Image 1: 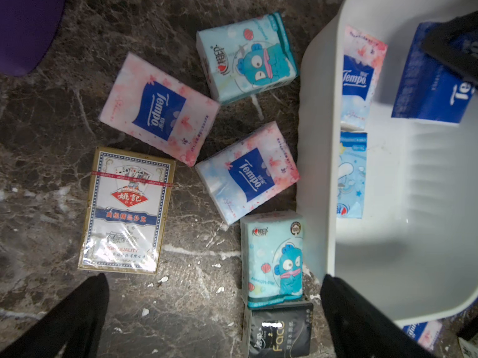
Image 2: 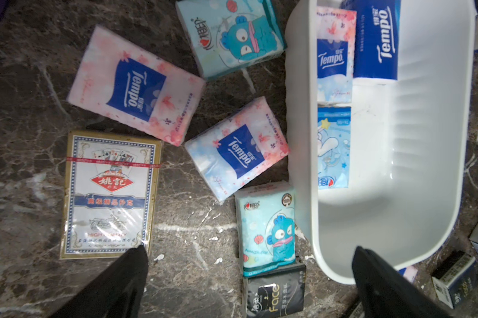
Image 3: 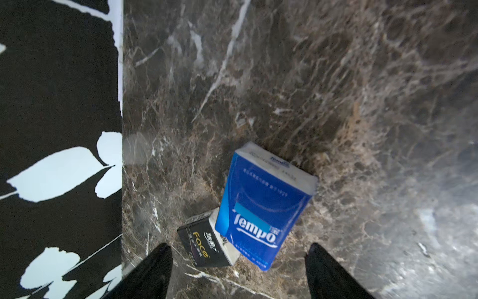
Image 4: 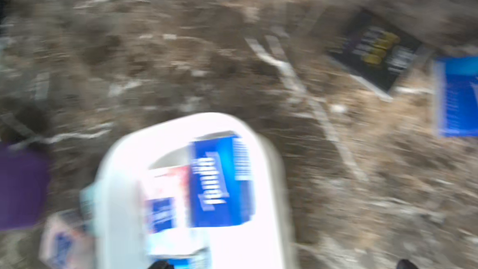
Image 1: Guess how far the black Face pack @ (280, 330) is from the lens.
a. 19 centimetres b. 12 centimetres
a.
